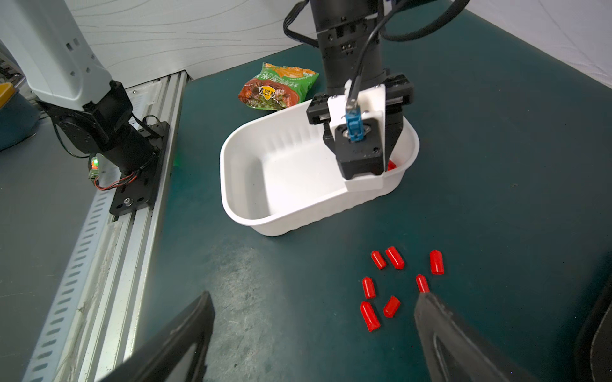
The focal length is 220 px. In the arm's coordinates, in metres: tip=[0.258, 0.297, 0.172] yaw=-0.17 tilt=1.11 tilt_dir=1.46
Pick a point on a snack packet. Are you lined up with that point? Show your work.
Snack packet: pixel (277, 89)
Where the gripper would land, going straight down: (329, 338)
Error right in the image ≈ -0.080 m
Error up in the image ≈ 0.363 m
Image right, in the arm's axes = (cos(yaw), sin(yaw)) = (cos(-0.17), sin(-0.17)) = (0.986, -0.169)
Image up, in the arm's axes = (-sin(yaw), cos(yaw)) = (0.169, 0.986)
Move = error right · image right + error up · image up = -0.080 · (0.986, -0.169) + 0.363 · (0.169, 0.986) = (-0.018, 0.371) m
Target = tip + move = (0.258, 0.297) + (-0.018, 0.371) = (0.240, 0.668) m
Distance to move = √((-0.018)² + 0.371²) = 0.371 m
Lined up (within 0.02 m)? 0.371 ≥ 0.02, so no
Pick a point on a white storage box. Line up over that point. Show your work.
White storage box: pixel (283, 188)
Where the gripper would land, going straight down: (329, 338)
Error right in the image ≈ -0.064 m
Error up in the image ≈ 0.184 m
Image right, in the arm's axes = (cos(yaw), sin(yaw)) = (cos(-0.17), sin(-0.17)) = (0.986, -0.169)
Image up, in the arm's axes = (-sin(yaw), cos(yaw)) = (0.169, 0.986)
Move = error right · image right + error up · image up = -0.064 · (0.986, -0.169) + 0.184 · (0.169, 0.986) = (-0.032, 0.192) m
Target = tip + move = (0.258, 0.297) + (-0.032, 0.192) = (0.226, 0.489) m
Distance to move = √((-0.032)² + 0.192²) = 0.195 m
Already lined up (within 0.02 m)? 0.195 ≥ 0.02, so no
